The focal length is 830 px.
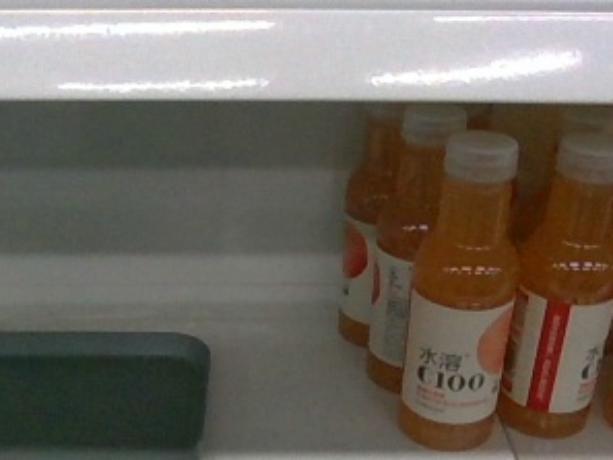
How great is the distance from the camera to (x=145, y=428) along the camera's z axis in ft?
1.750

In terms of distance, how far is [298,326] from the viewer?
655mm

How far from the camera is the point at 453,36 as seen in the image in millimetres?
271

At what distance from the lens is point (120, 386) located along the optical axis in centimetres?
57.8

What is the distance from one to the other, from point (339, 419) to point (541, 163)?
0.686ft

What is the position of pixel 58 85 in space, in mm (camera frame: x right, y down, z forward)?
(-78, -45, 262)

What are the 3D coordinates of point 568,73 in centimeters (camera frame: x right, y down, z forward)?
(8.4, -5.0, 27.8)

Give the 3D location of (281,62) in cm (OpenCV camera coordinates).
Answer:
(-0.8, -5.2, 26.8)

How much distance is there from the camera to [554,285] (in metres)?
0.505

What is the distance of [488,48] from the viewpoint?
0.273 metres

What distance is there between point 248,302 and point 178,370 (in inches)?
4.17

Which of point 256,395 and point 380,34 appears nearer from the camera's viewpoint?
point 380,34

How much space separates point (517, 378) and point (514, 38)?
12.43 inches

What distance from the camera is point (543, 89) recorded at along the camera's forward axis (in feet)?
0.914

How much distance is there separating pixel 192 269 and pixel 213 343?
7.3 cm

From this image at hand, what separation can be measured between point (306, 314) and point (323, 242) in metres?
0.060

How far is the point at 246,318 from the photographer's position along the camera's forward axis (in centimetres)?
66.2

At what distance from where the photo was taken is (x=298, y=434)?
0.532 m

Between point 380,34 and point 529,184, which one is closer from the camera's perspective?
point 380,34

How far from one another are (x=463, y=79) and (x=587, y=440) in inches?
13.77

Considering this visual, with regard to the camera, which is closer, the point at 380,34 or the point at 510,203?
the point at 380,34
